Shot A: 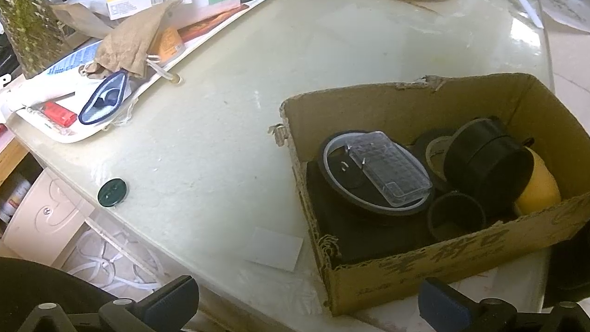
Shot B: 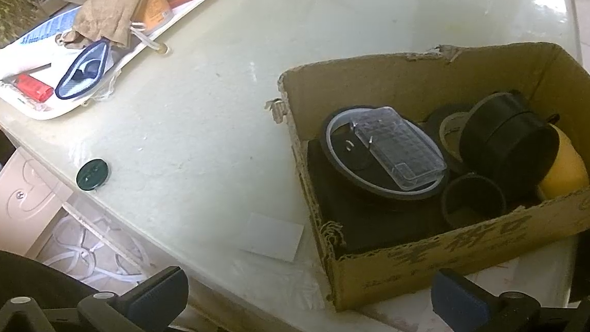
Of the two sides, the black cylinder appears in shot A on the right.
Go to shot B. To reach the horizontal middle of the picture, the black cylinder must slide left.
